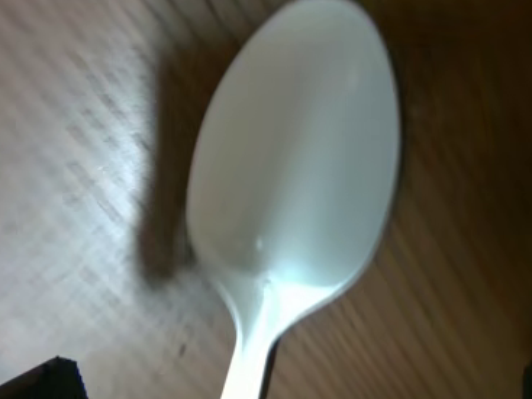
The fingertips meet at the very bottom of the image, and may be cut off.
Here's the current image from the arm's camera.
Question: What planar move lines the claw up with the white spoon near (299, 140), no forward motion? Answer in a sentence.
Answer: Move 0 cm to the right and 5 cm up.

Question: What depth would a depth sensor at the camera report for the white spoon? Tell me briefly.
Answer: 8 cm from the camera.

